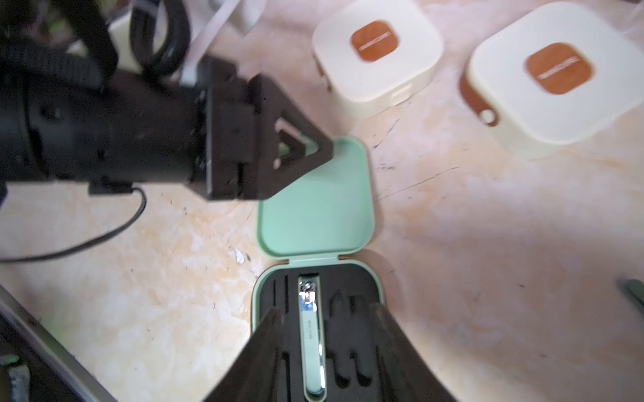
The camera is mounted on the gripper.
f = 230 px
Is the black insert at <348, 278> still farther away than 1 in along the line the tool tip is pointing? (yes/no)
Yes.
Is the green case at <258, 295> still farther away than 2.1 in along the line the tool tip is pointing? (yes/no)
Yes.
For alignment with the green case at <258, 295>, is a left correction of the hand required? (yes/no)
Yes.
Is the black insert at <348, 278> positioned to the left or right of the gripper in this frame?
Right.
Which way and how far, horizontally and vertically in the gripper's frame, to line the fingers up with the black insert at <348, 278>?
0.8 in to the right and 2.0 in down.
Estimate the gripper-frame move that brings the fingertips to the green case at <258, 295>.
2.2 in to the left, 2.8 in down and 3.1 in forward.
